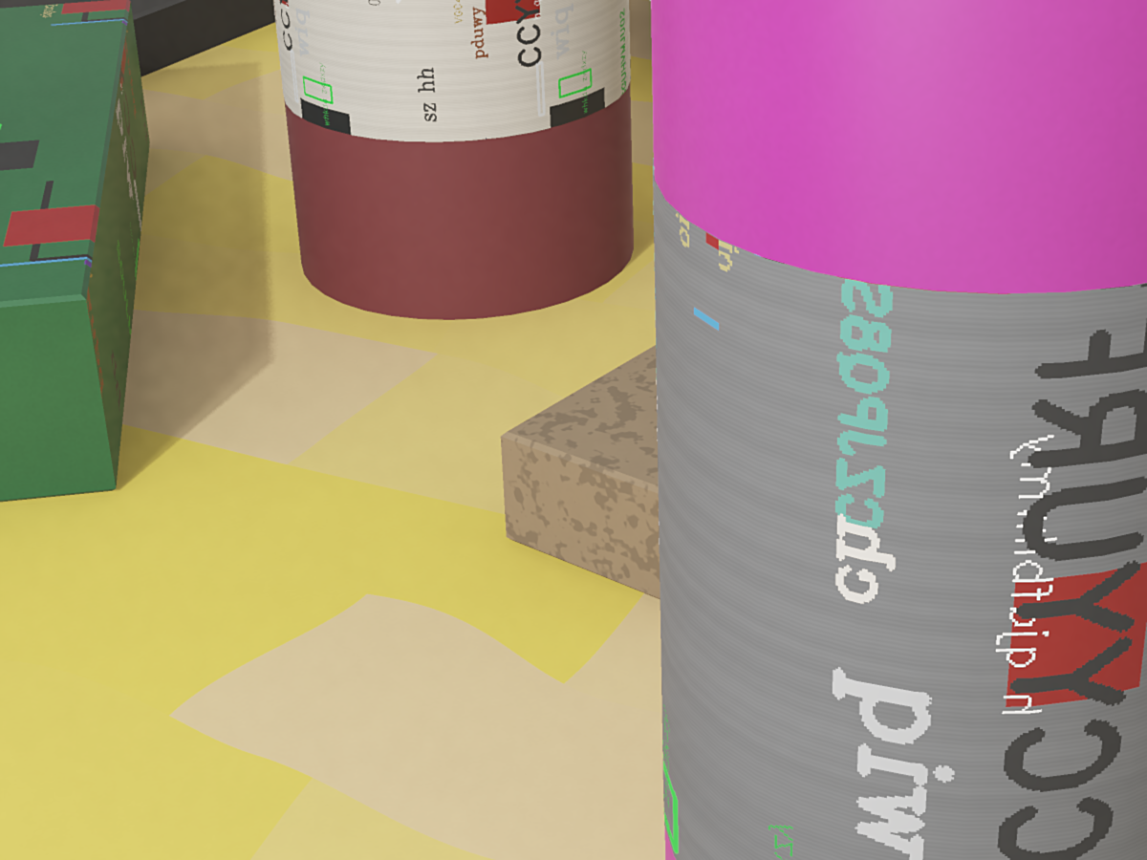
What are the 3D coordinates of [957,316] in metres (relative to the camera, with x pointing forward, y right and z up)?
(0.167, 0.031, 0.009)

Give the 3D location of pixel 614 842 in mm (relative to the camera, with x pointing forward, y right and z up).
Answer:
(286, 6, -57)

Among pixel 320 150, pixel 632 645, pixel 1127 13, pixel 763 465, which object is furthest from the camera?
pixel 320 150

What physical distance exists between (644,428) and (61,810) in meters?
0.11

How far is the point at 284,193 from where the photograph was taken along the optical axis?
50.9 centimetres

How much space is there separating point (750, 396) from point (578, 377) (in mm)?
233

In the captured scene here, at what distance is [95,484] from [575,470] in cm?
9.5

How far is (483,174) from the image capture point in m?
0.42

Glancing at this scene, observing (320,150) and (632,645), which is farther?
(320,150)

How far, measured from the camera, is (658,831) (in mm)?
287

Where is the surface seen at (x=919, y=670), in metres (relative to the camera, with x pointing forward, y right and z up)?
(0.184, 0.031, -0.021)

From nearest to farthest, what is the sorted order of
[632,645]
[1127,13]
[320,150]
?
[1127,13] → [632,645] → [320,150]

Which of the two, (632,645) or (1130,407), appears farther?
(632,645)

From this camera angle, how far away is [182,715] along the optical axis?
316 mm

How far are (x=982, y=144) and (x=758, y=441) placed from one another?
0.04 metres

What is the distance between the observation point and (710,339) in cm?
18.3

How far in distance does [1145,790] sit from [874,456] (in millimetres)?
46

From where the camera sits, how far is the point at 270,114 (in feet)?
1.84

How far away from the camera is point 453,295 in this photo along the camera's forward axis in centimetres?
43.7

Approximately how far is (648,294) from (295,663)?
15.0cm

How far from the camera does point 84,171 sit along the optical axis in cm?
41.4

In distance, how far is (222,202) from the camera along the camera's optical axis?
1.658 feet
